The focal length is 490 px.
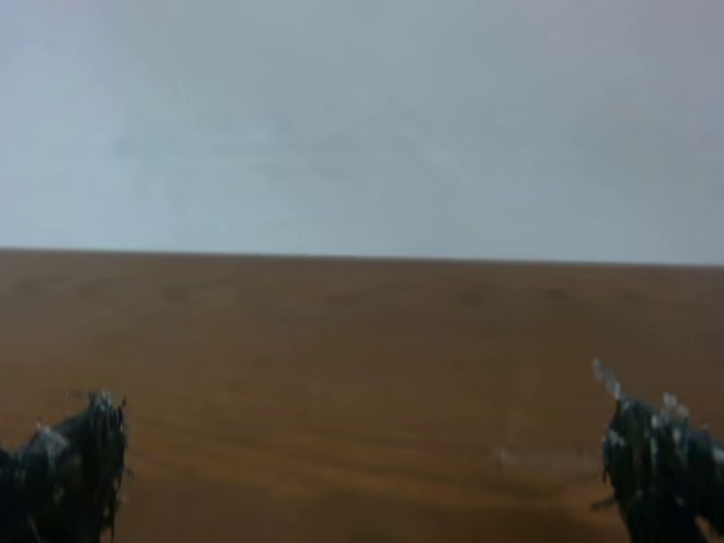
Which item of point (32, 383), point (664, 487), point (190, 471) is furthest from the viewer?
point (32, 383)

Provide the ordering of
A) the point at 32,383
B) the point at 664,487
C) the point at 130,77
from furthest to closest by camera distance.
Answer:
the point at 130,77
the point at 32,383
the point at 664,487

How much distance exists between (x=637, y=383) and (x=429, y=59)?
0.366 metres

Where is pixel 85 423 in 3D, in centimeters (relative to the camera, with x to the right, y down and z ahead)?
(-4.8, 2.6, 8.4)

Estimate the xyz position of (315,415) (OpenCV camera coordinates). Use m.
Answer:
(-0.035, 0.110, 0.373)

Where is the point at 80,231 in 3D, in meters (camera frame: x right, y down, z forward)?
(-0.391, -0.056, 0.667)

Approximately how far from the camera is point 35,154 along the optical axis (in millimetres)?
628

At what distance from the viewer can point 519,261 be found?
59.4 cm

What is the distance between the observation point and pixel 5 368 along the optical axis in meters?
0.436

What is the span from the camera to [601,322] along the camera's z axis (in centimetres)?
47.2

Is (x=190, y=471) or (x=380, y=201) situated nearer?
(x=190, y=471)

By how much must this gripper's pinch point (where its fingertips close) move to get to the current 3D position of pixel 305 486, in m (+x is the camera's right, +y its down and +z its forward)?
(-0.034, 0.104, 0.220)

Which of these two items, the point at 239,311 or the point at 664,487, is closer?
the point at 664,487

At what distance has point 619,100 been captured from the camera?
0.503 meters

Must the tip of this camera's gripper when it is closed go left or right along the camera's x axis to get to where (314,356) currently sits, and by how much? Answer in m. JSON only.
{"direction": "left", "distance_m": 0.041}

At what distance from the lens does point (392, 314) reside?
50.0cm

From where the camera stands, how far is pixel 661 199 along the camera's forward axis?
53.9 centimetres

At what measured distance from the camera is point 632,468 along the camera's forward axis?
0.284 feet

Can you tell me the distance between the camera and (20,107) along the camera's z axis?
1.975 ft

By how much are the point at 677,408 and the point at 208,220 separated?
1.753 ft

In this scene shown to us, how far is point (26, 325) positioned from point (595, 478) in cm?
54.1

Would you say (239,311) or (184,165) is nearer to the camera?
(239,311)

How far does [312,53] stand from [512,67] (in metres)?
0.210

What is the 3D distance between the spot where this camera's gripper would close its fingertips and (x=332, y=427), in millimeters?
279

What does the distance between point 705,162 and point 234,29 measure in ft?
1.709

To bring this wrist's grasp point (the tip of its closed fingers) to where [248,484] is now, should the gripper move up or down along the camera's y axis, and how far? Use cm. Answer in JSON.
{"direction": "down", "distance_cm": 10.5}

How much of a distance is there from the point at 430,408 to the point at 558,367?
4.78 inches
